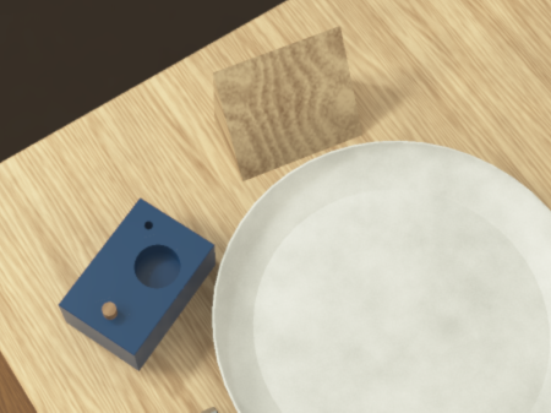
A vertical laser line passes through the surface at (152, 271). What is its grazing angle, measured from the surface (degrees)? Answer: 90
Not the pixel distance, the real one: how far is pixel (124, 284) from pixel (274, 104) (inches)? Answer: 6
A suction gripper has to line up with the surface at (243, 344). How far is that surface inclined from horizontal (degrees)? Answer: 29
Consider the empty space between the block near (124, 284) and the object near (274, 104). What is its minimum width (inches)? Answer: 2
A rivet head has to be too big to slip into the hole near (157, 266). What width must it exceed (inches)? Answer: 1
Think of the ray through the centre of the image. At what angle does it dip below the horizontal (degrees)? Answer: 68
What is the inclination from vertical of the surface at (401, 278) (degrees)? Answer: 90
